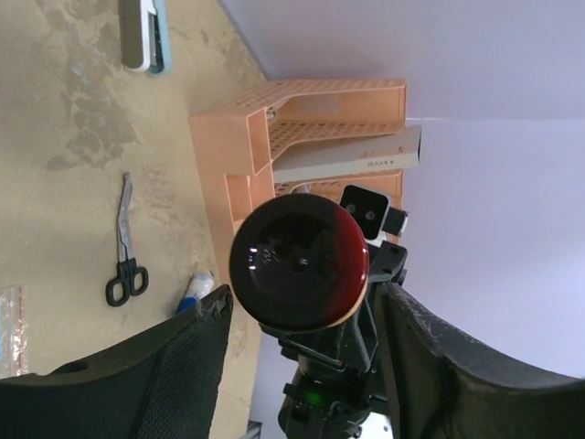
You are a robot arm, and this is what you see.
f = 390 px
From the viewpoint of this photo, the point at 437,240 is 33.0 in away.
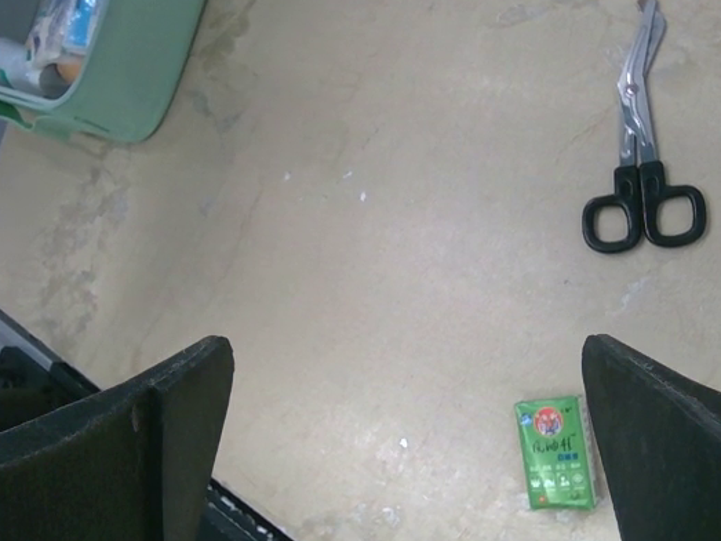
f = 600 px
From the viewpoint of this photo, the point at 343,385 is 15.7 in away.
